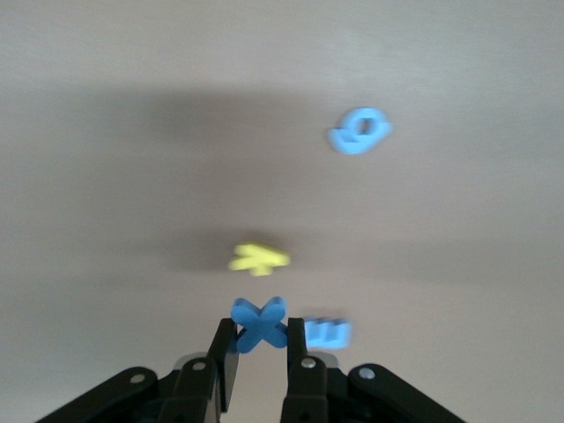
Input: Find the distance between the blue plus at (x=259, y=323) and the camera. (in cm) A rough figure will do.
Output: 16 cm.
Input: Looking at this photo, what's the depth of point (x=540, y=35) (cm)? A rough figure will do.
Output: 20 cm.
Input: how about point (x=159, y=209), is it farther than 10 cm from the camera
Output: Yes.
Input: Give the depth of point (x=392, y=212) relative to the camera. (in cm) A rough figure will do.
Output: 24 cm.
Input: Which of point (x=129, y=248) or point (x=502, y=129) is the shorter distance from the camera?
Output: Point (x=502, y=129).
